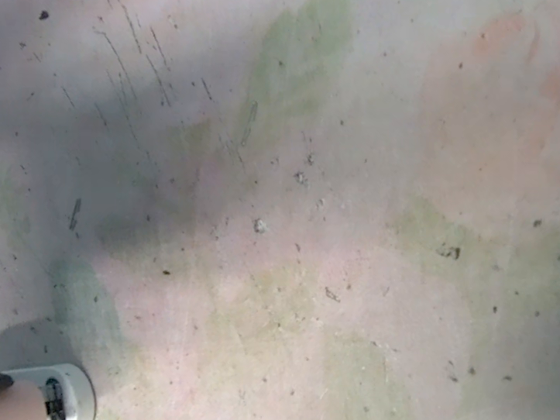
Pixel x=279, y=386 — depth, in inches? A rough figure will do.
It's roughly 6in from the lens.
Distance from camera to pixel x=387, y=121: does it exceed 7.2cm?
yep
